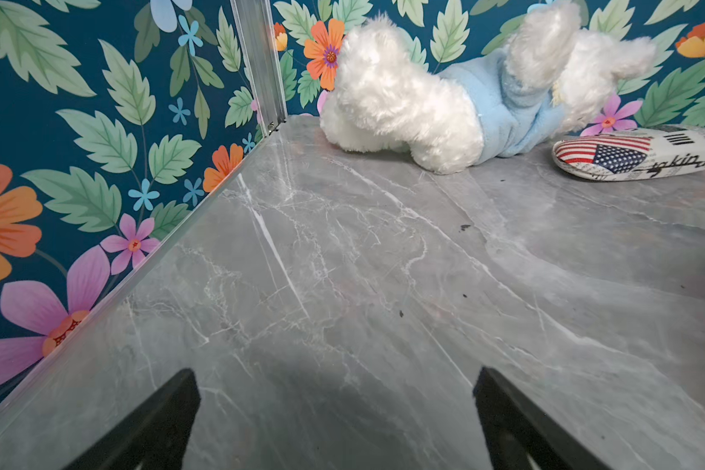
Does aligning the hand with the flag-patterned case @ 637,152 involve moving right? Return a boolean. true
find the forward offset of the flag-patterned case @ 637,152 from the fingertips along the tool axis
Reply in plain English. In the pointing direction, the distance still to close between the jaws and the flag-patterned case @ 637,152 is 19.8 cm.
